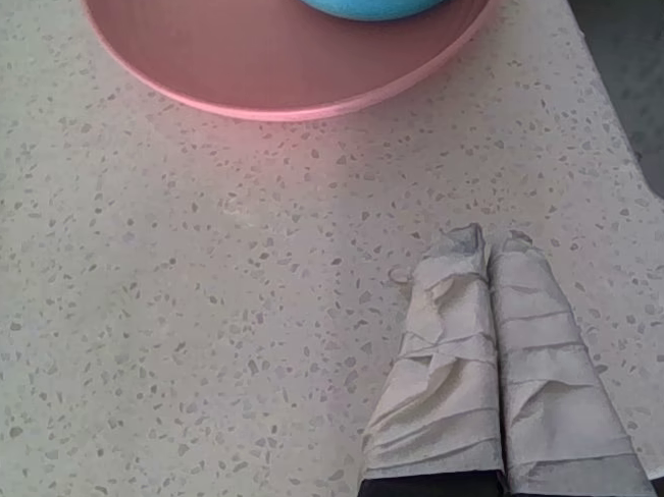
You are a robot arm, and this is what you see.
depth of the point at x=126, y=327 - 11.2 in
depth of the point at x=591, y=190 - 10.8 in
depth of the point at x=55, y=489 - 10.4 in
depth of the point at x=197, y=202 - 11.9 in
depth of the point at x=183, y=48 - 12.6 in
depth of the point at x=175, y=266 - 11.5 in
